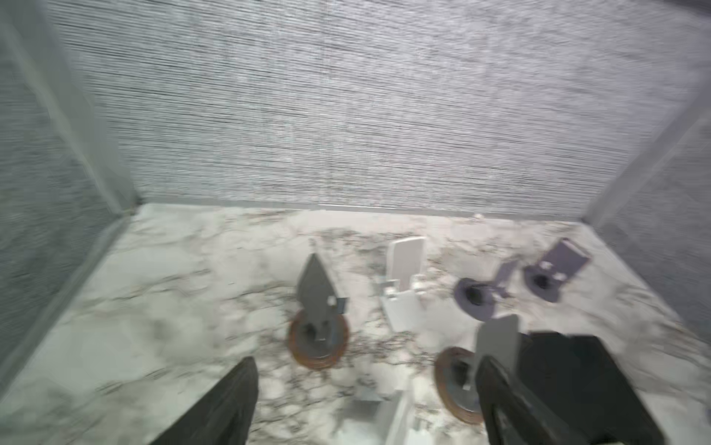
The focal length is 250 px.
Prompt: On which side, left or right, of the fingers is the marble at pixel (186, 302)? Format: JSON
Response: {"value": "left"}

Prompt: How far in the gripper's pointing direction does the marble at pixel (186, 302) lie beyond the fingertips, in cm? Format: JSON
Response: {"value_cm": 23.5}

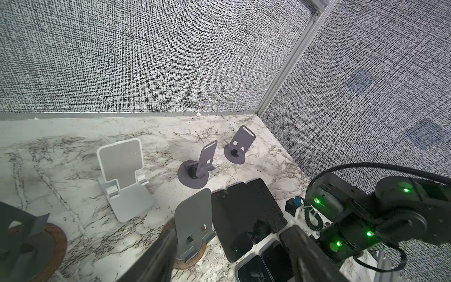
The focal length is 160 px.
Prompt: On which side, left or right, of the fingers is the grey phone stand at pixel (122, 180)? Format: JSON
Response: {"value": "left"}

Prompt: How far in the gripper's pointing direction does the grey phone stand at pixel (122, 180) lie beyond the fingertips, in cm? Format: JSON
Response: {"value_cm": 17.6}

